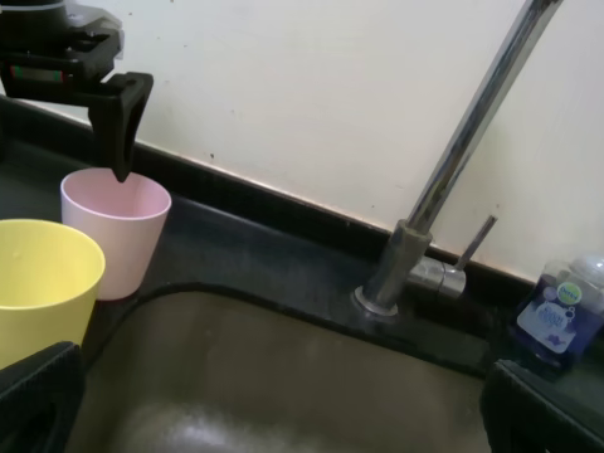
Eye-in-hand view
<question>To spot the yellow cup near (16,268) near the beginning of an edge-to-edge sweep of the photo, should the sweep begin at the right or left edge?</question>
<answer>left</answer>
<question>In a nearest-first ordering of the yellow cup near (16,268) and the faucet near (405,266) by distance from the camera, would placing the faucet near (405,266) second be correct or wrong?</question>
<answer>correct</answer>
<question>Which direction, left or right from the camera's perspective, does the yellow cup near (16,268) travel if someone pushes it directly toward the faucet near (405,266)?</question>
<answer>right</answer>
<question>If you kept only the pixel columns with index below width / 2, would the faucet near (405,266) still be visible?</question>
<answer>no</answer>
